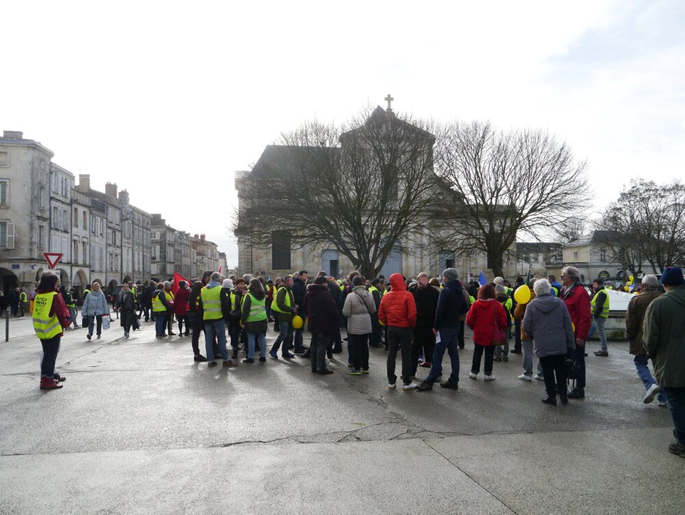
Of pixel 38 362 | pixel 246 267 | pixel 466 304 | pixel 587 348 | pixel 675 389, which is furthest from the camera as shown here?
pixel 246 267

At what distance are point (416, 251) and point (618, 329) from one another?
3056 centimetres

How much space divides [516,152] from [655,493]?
31418mm

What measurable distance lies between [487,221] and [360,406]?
100ft

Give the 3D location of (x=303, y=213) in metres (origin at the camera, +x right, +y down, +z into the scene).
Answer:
(-2.15, -2.40, 29.17)

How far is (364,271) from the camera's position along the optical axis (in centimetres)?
3111

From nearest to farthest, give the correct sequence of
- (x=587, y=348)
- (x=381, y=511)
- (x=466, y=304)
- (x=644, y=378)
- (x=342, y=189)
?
(x=381, y=511)
(x=644, y=378)
(x=466, y=304)
(x=587, y=348)
(x=342, y=189)

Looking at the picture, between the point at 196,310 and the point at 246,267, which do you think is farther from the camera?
the point at 246,267

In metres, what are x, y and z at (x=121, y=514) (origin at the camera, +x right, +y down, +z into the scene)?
(-1.62, 1.89, 3.92)

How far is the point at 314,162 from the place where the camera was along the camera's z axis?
1110 inches

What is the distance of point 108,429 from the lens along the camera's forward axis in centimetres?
619

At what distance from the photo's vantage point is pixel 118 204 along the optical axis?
6425 cm

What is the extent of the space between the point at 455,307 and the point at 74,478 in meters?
5.90

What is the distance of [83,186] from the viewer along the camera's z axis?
6075cm

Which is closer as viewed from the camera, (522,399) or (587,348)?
(522,399)

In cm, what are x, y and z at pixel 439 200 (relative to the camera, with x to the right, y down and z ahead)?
(571, -335, 3142)

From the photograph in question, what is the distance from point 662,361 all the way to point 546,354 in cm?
212

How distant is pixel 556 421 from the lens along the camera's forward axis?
21.6ft

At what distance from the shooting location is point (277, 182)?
29062 millimetres

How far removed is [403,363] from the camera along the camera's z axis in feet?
28.2

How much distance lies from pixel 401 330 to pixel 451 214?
82.5 feet

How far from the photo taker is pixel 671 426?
632cm

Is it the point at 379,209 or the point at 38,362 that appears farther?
the point at 379,209
